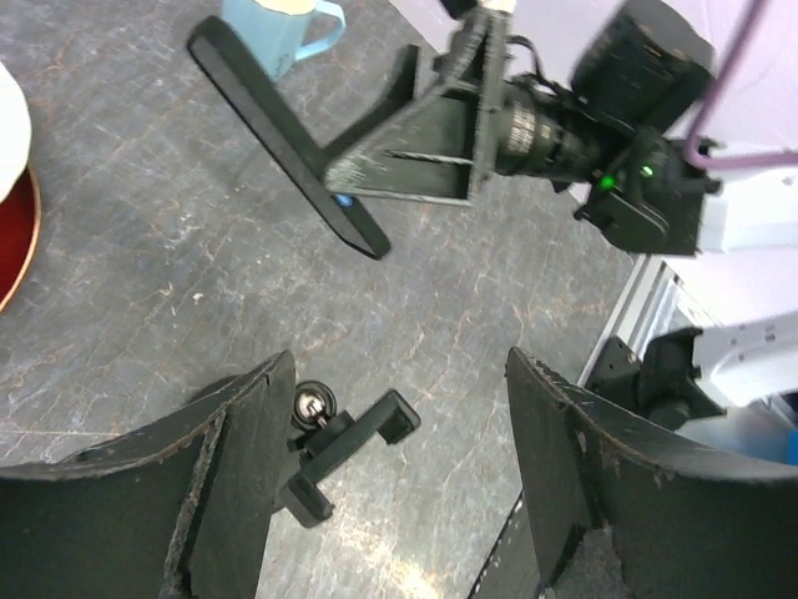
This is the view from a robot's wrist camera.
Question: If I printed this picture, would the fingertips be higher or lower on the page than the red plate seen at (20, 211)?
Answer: lower

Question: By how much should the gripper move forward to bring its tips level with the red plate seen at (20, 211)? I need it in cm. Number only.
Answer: 20.1

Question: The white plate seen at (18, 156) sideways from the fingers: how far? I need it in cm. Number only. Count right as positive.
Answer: -26.5

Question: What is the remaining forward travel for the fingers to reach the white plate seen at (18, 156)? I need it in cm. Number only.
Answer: 20.9

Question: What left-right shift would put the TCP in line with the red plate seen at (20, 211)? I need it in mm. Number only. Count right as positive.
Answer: -286

